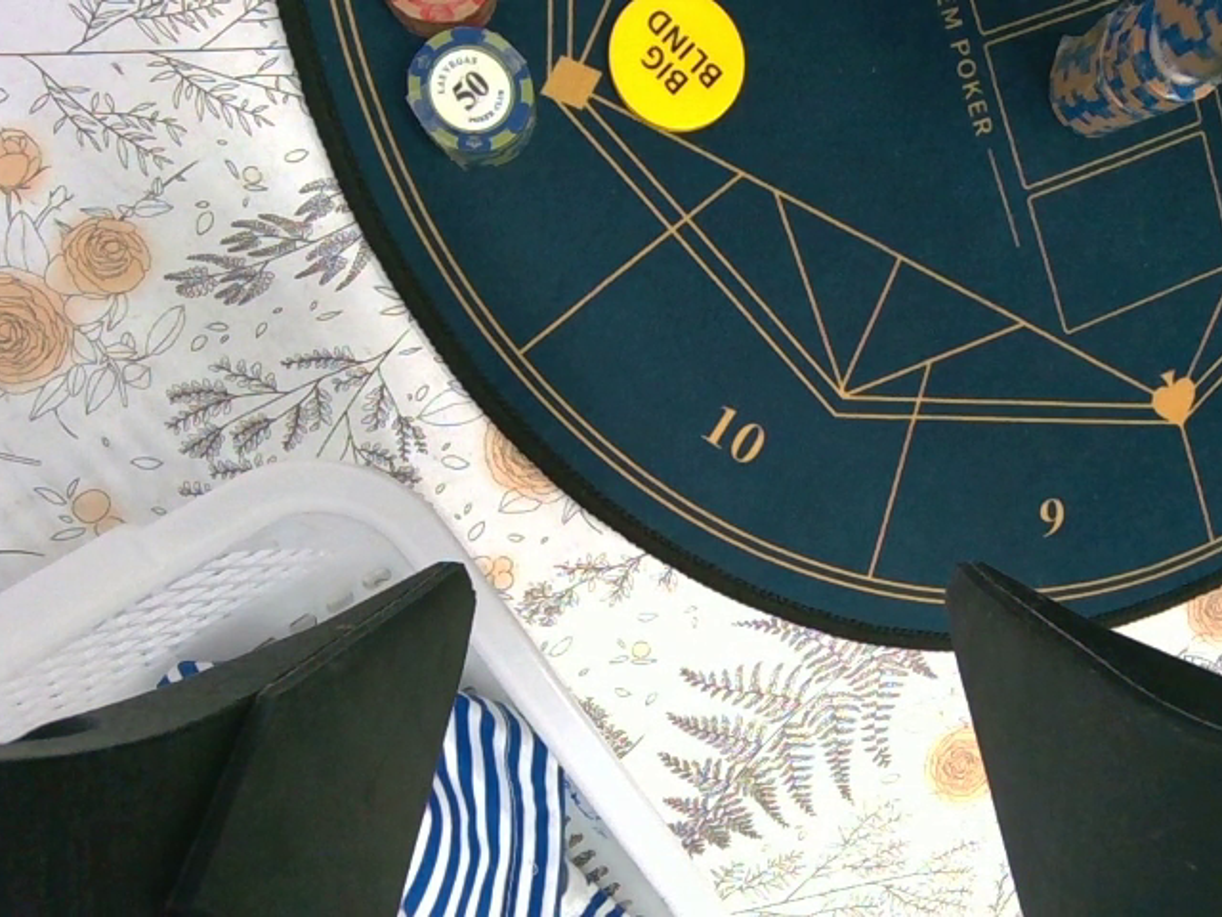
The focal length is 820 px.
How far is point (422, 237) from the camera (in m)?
0.30
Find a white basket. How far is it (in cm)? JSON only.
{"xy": [189, 587], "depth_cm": 22.9}
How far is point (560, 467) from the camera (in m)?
0.32
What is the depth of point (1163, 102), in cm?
29.6
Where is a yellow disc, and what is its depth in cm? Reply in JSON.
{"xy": [701, 86], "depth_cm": 30.5}
